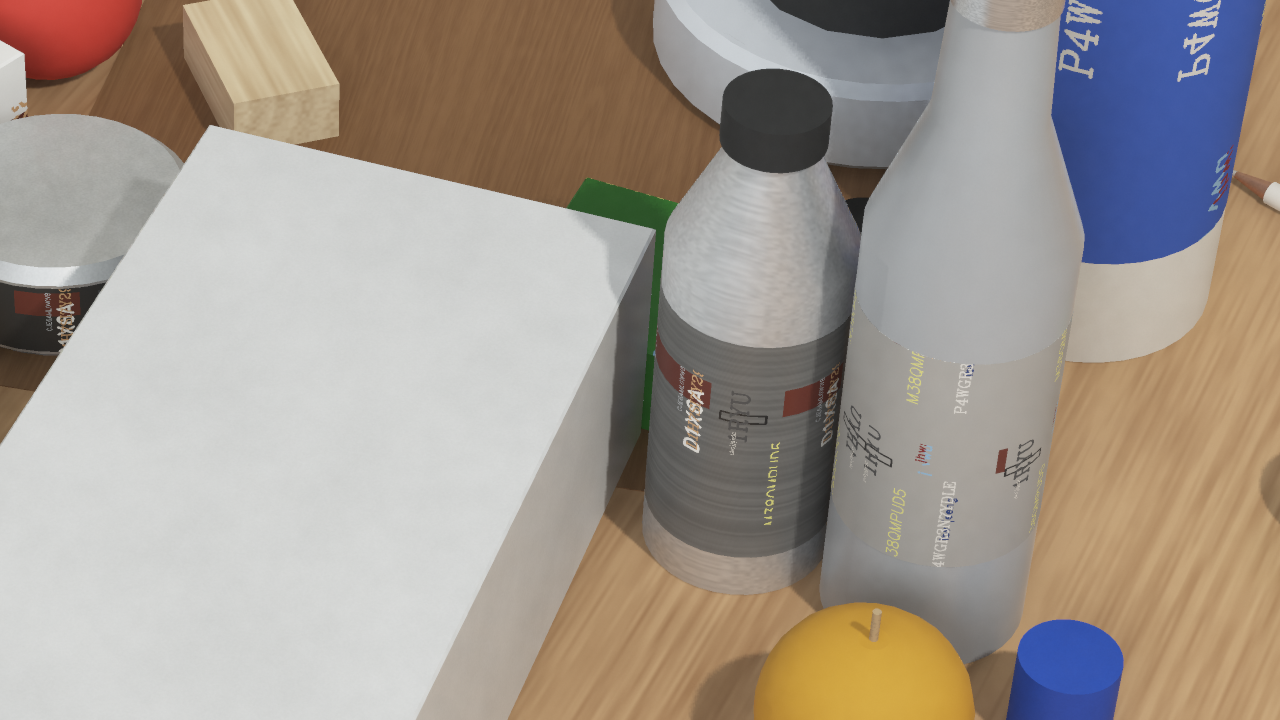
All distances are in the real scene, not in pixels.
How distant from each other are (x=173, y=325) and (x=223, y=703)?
148mm

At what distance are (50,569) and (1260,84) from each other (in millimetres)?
517

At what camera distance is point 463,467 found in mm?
1066

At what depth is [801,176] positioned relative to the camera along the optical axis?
107.2 centimetres

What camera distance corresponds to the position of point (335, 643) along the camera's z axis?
1012mm

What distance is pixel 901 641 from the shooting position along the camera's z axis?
3.485 feet

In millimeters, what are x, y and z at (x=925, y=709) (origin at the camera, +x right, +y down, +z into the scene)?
(76, 93, 1054)

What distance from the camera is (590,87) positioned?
1.335 meters

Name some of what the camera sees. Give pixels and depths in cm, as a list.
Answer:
- block [261,69]: 129.6 cm

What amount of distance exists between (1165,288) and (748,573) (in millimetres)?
177

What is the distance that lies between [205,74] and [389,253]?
20.2 cm

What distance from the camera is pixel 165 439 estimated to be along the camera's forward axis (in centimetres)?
106.8

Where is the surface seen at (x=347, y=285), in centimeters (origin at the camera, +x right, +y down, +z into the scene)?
(-8.3, -2.1, 112.1)

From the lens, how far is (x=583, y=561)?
3.802 ft

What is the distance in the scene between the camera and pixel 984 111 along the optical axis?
1.022 metres

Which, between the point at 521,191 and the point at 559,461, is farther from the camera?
the point at 521,191

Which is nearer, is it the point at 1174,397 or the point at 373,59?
the point at 1174,397

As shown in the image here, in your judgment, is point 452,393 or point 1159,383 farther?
point 1159,383
